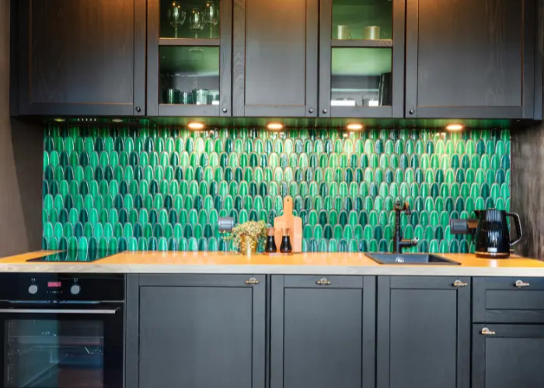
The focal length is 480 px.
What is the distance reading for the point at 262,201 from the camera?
2.89 m

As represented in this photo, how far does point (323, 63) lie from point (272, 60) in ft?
0.88

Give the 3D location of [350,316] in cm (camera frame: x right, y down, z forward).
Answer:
(38, 60, 230)

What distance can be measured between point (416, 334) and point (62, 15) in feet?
8.01

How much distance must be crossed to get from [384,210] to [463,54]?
97cm

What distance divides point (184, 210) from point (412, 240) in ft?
4.48

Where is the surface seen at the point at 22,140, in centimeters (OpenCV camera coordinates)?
(-140, -30, 267)

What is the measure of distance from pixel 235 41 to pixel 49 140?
133cm

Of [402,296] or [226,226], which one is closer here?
[402,296]

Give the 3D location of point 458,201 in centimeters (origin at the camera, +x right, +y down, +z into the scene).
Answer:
(112, 4, 286)

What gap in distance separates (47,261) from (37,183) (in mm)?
666

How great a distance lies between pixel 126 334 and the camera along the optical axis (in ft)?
7.59

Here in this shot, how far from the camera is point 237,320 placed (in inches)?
91.2

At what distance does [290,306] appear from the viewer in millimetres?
2307

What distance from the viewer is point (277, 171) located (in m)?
2.89

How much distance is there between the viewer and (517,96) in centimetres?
249

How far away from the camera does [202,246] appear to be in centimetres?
288

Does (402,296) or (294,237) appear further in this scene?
(294,237)

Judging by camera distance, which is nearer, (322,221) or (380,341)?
(380,341)

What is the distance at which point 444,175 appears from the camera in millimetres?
2871

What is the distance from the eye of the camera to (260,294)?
7.59 ft
